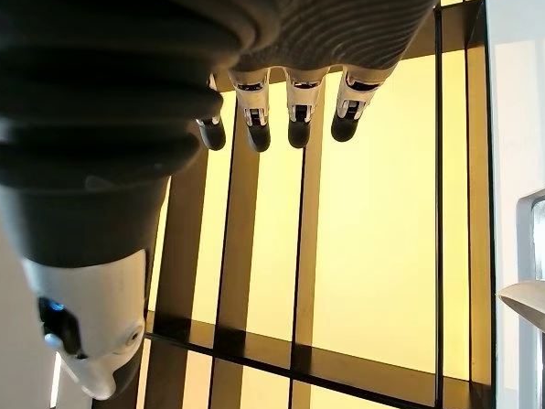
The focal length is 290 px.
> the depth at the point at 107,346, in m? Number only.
0.071
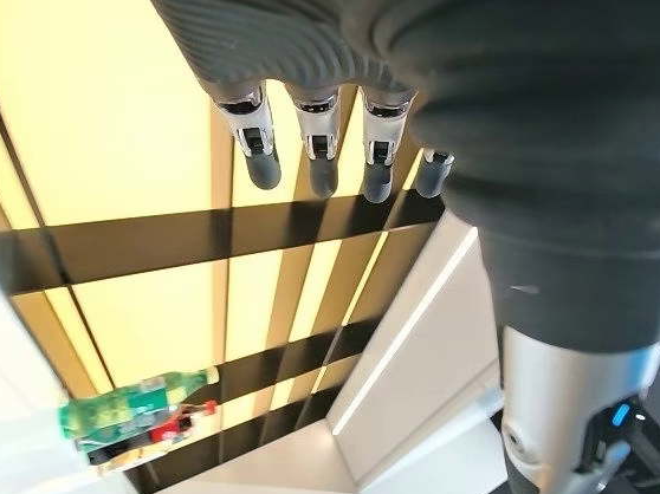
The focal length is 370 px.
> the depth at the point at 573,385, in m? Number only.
0.074
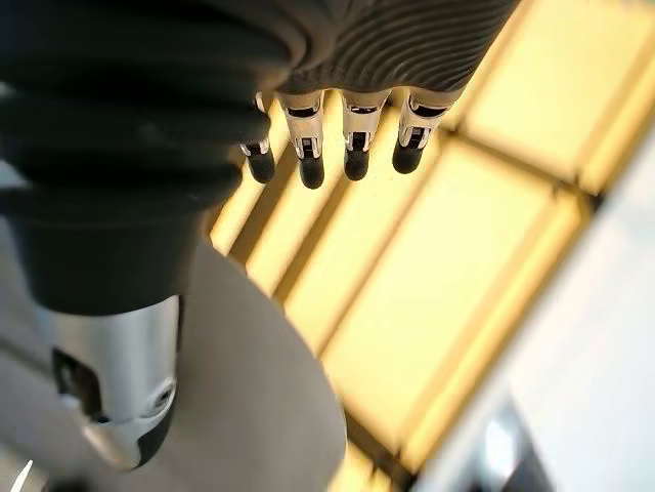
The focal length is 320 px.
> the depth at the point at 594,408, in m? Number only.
0.275
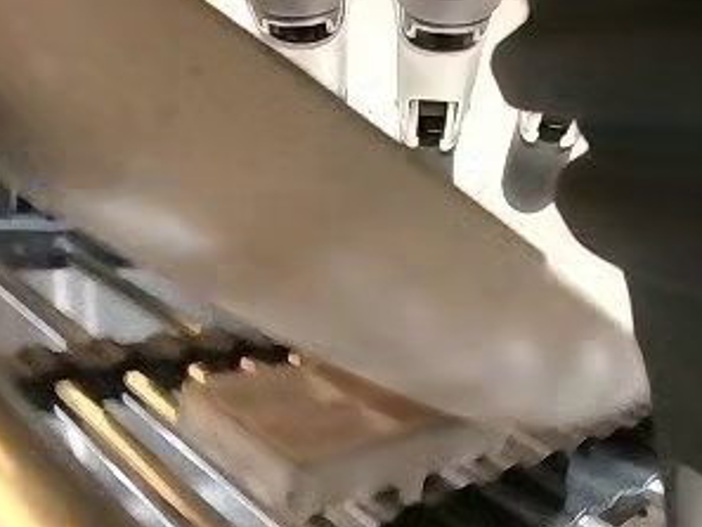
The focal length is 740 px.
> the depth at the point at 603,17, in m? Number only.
0.068
